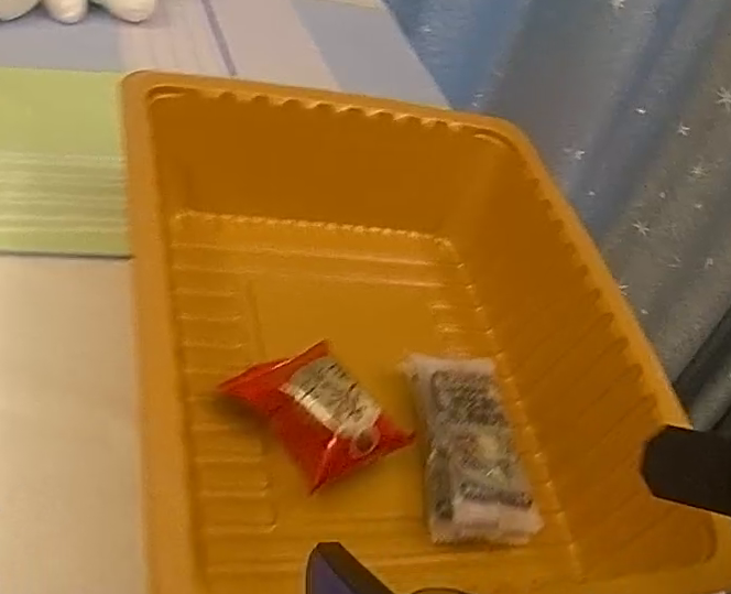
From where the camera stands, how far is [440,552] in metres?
0.312

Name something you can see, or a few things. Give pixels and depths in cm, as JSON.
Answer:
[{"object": "orange tray", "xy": [162, 279], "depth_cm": 27.5}]

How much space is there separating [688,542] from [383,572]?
119 mm

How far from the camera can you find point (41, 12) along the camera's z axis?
52.6cm

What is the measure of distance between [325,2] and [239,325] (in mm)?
414

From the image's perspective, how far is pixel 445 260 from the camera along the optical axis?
44.4 centimetres

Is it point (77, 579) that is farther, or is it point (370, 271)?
point (370, 271)

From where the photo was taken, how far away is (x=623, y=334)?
0.342 metres

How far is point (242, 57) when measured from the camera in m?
0.555

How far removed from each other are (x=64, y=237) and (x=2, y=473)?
0.136m

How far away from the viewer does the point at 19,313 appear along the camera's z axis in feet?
1.076

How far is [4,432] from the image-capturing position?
0.283 m

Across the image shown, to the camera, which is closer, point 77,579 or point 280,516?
point 77,579

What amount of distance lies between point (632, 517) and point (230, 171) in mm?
244

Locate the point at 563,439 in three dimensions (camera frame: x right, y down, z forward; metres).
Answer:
(0.090, 0.061, 0.358)

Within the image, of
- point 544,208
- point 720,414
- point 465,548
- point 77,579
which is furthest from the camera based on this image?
point 720,414

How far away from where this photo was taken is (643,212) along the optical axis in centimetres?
125.5

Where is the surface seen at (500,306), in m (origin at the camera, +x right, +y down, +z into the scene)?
(0.068, 0.004, 0.412)
